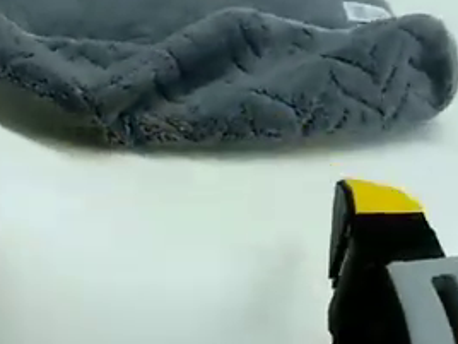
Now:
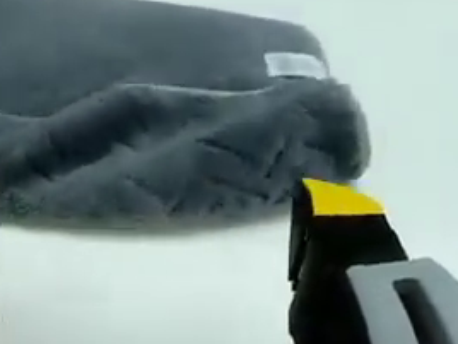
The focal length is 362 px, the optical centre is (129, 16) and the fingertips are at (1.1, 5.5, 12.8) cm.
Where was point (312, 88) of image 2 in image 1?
[407, 19]
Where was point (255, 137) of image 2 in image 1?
[369, 53]
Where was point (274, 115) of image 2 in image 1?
[384, 35]
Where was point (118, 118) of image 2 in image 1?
[231, 41]
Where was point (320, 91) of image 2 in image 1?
[415, 20]
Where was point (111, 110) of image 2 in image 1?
[224, 32]
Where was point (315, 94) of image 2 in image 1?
[412, 22]
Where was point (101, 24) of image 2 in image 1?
out of view
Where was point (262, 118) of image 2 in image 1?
[370, 40]
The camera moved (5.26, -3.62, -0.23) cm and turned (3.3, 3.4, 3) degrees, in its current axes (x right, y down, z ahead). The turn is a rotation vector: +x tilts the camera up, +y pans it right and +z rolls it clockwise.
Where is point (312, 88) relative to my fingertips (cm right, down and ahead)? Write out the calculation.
In image 1: (407, 19)
Lens distortion: too large to triangulate
Depth ≈ 16.8 cm
Right of the camera ≈ 9.5 cm
Down from the camera ≈ 3.7 cm
Offset = (right, down, depth) - fingertips = (9.5, 3.7, 16.8) - (1.1, 5.5, 12.8) = (8.4, -1.8, 4.0) cm
Between the fingers? no
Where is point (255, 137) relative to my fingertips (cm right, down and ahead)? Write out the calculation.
In image 1: (369, 53)
Lens distortion: too large to triangulate
Depth ≈ 16.1 cm
Right of the camera ≈ 6.1 cm
Down from the camera ≈ 5.9 cm
Offset = (right, down, depth) - fingertips = (6.1, 5.9, 16.1) - (1.1, 5.5, 12.8) = (5.0, 0.4, 3.3) cm
Between the fingers? no
